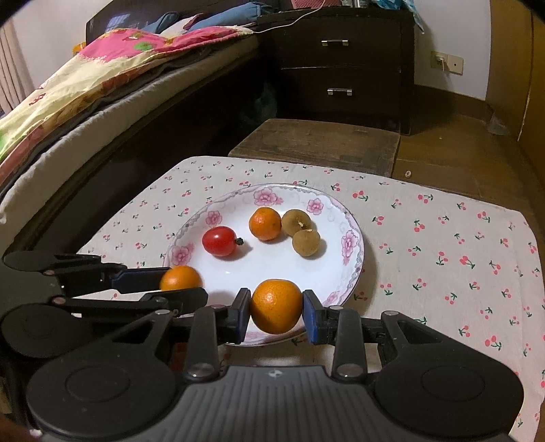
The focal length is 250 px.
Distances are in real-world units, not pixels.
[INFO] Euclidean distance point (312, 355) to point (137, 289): 14.7cm.
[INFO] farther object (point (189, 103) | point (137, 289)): Point (189, 103).
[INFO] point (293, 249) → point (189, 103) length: 51.6cm.
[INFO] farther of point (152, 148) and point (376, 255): Point (152, 148).
